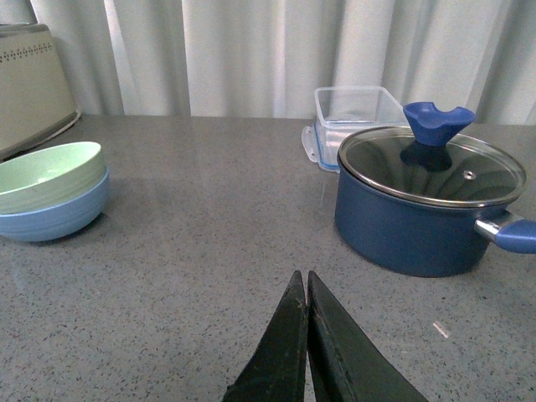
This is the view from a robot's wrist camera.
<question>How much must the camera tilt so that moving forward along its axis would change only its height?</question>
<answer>about 58 degrees</answer>
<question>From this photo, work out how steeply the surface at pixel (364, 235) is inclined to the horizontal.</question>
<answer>about 88 degrees</answer>
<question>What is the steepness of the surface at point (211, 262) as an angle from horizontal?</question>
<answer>about 0 degrees</answer>
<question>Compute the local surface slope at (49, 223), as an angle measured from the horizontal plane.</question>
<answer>about 74 degrees</answer>
